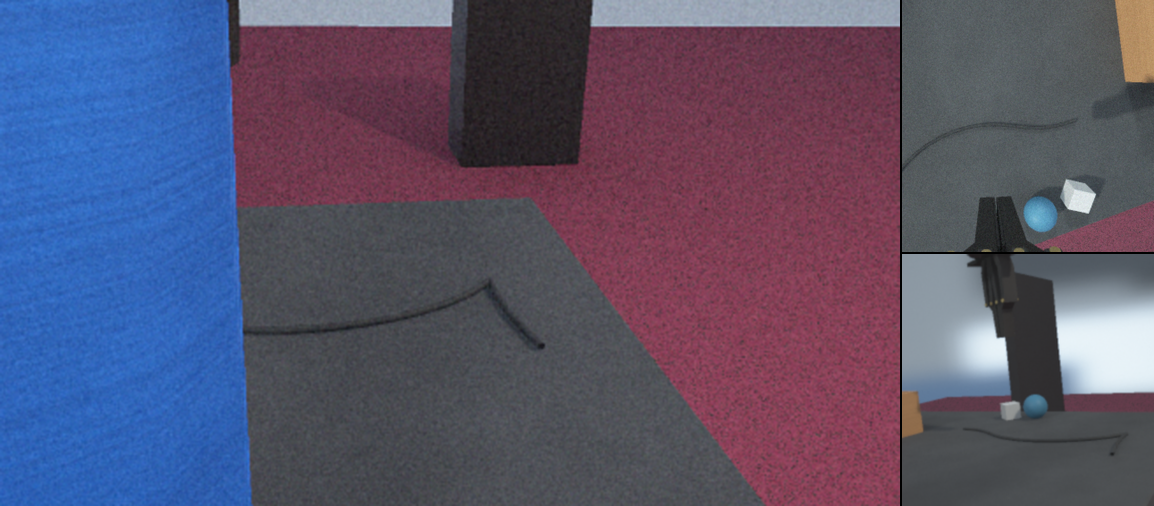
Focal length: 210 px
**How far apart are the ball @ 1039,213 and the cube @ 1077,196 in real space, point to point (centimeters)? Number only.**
5.4

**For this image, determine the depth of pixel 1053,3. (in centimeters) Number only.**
25.8

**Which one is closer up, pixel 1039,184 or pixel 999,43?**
pixel 999,43

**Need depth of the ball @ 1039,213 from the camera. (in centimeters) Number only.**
27.4

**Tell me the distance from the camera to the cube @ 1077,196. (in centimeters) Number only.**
29.2

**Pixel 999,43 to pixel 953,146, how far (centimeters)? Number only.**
14.3

